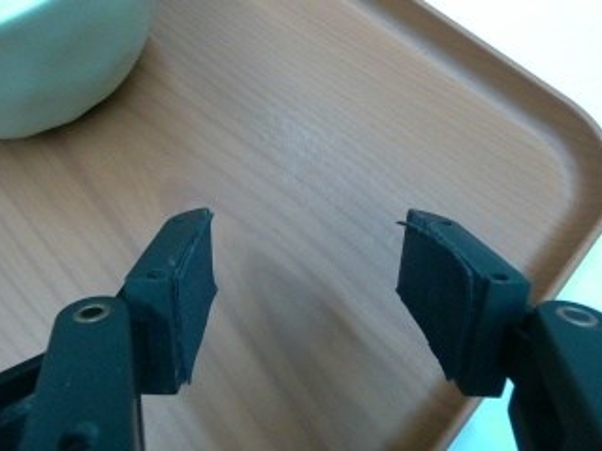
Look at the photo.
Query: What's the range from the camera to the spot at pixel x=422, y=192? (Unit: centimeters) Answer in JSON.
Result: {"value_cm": 14.7}
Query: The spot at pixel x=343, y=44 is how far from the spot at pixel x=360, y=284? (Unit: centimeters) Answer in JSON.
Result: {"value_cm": 10.0}
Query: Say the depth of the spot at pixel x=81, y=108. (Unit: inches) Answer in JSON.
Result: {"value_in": 5.2}
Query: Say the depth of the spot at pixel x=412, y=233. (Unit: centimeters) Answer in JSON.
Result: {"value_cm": 9.7}
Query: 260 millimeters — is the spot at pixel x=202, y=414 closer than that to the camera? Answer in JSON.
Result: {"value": true}
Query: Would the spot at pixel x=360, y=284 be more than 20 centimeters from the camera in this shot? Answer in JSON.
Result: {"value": false}
